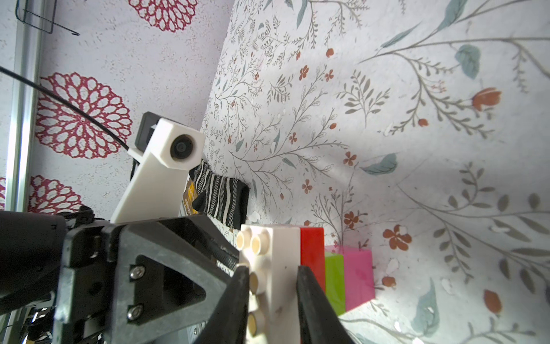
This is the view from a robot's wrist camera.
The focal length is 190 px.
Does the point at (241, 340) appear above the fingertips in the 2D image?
no
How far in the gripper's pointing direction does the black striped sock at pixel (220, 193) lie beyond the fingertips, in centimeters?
25.3 cm
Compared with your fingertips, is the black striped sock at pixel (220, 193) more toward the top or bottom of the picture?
top
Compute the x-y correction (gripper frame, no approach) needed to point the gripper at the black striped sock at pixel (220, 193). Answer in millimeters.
105 mm to the left, then 121 mm down
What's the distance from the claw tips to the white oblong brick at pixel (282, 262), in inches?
0.5 in
